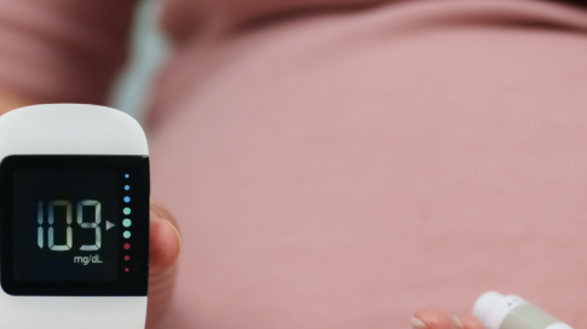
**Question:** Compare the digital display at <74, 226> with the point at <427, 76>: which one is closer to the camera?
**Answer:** The digital display at <74, 226>.

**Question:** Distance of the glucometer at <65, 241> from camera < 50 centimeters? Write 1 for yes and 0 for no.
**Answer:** 1

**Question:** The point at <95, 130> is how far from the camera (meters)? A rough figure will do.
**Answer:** Approximately 0.39 meters.

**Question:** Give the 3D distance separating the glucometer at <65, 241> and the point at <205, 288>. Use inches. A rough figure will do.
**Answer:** Approximately 4 inches.

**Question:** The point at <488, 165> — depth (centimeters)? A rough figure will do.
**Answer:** Approximately 48 centimeters.

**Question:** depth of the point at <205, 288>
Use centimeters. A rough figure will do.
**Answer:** Approximately 49 centimeters.

